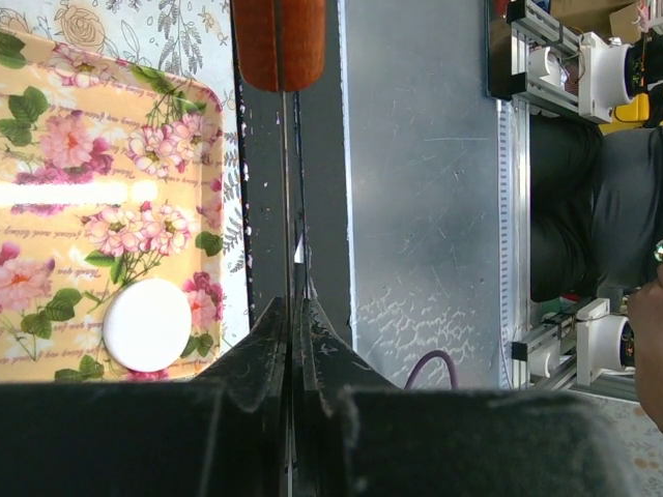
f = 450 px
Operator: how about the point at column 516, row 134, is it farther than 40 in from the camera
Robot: No
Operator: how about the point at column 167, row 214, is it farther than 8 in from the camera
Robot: Yes
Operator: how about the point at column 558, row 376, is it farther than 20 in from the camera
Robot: Yes
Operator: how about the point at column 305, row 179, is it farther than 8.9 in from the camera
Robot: Yes
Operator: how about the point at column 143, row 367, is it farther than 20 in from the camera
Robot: No
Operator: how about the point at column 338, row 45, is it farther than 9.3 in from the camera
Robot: Yes
